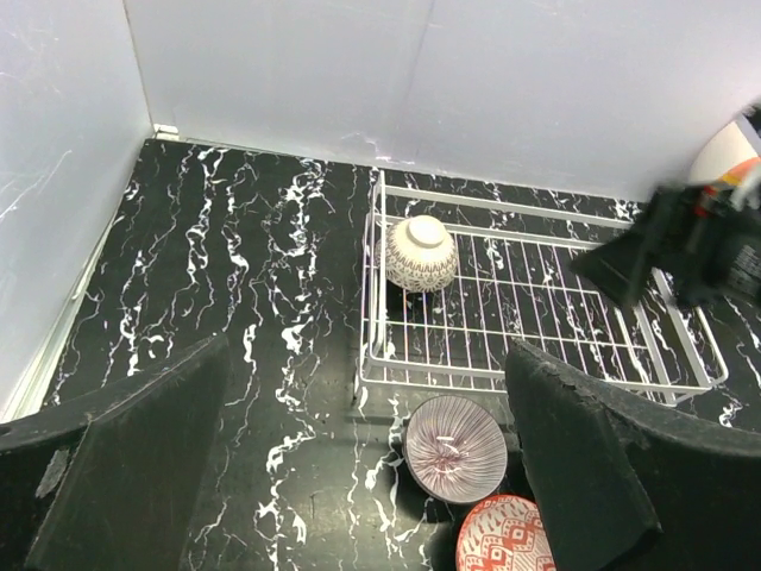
Prompt: Looking at the bowl located at (456, 451), how wide is it? Report lengths in cm.
Response: 10.8 centimeters.

